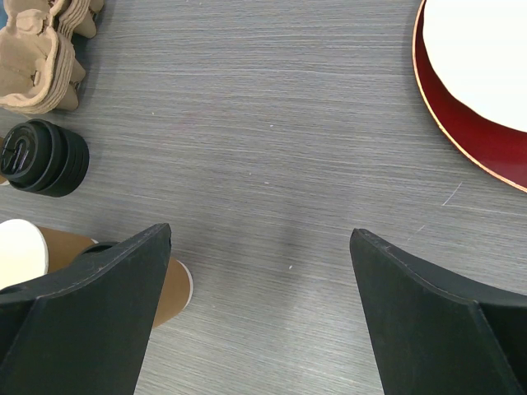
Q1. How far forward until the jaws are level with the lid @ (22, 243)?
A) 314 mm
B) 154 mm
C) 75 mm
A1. C) 75 mm

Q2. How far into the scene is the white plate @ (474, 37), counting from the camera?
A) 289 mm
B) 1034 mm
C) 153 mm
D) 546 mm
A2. A) 289 mm

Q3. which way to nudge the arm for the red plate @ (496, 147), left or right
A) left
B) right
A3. B) right

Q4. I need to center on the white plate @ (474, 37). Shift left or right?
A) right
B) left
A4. A) right

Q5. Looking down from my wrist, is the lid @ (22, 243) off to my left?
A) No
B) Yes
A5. B) Yes

